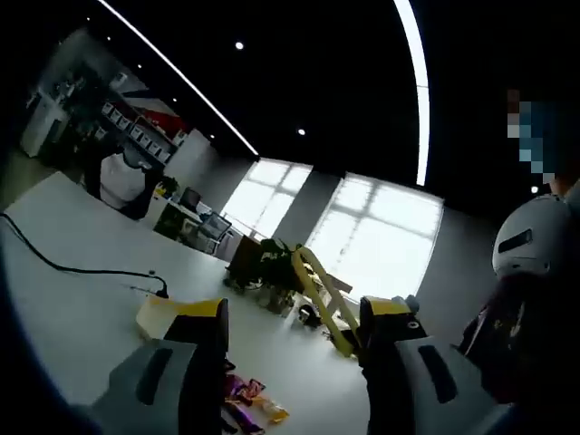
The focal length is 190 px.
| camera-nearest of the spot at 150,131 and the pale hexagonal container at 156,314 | The pale hexagonal container at 156,314. |
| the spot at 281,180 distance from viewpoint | 12.0 feet. |
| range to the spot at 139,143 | 9.7 feet. |
